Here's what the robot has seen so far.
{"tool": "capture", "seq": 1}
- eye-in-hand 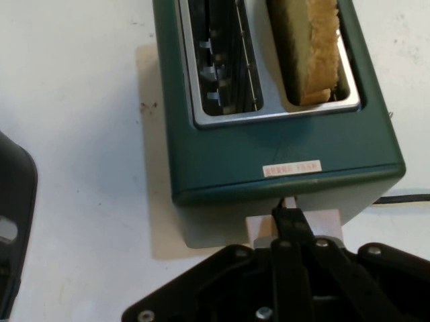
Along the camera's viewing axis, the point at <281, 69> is 24.2 cm out.
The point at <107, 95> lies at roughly 42.4 cm from the camera.
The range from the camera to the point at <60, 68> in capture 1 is 43.6 cm.
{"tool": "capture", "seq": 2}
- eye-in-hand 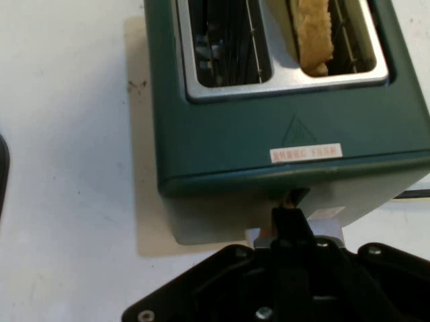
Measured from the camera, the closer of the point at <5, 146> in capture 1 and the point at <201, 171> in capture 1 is the point at <201, 171> in capture 1.
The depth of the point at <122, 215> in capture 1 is 38.0 cm.
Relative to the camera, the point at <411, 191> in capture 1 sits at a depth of 38.3 cm.
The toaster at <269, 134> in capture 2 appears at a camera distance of 17.6 cm.
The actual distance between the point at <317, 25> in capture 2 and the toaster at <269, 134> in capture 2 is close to 5.3 cm.
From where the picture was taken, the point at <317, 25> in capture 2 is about 18.0 cm away.
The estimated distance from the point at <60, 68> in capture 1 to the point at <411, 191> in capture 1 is 37.5 cm.
